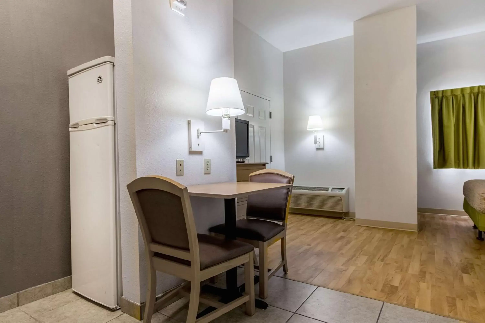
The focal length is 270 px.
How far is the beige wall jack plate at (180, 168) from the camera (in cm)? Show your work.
Opposite edges: (179, 159), (180, 176)
Physical size ~ 12.4 cm
Size in the image = sqrt((180 - 179)**2 + (176 - 159)**2) = 17 px
Distance from the camera = focal length * physical size / size in the image = 270 * 12.4 / 17 = 196.9 cm
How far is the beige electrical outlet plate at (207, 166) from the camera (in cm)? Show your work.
Opposite edges: (207, 158), (207, 174)
Physical size ~ 13.0 cm
Size in the image = 174 - 158 = 16 px
Distance from the camera = focal length * physical size / size in the image = 270 * 13.0 / 16 = 219.4 cm
